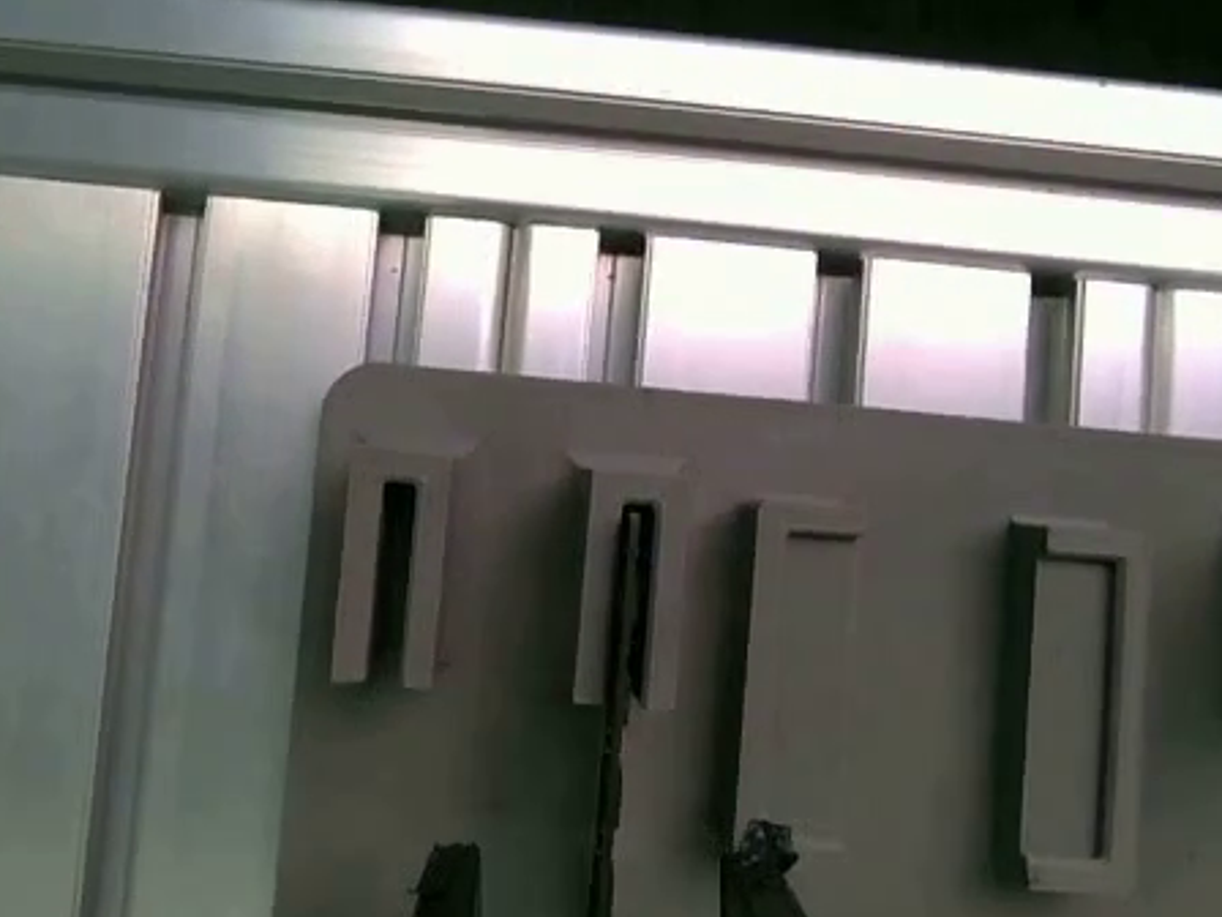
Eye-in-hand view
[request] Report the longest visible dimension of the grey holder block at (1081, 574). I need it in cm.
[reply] 5.9cm
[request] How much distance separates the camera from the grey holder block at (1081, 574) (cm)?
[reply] 17.8cm
